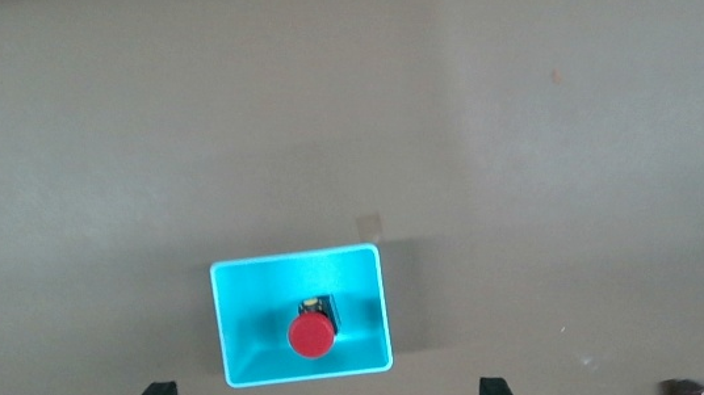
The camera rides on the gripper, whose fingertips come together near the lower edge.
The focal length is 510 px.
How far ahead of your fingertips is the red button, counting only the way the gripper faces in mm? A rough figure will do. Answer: 254
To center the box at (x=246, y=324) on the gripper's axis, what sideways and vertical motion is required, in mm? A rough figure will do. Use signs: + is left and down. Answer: (103, 86)
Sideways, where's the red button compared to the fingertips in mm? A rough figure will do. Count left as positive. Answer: 33
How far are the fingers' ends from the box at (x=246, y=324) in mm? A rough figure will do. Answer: 344
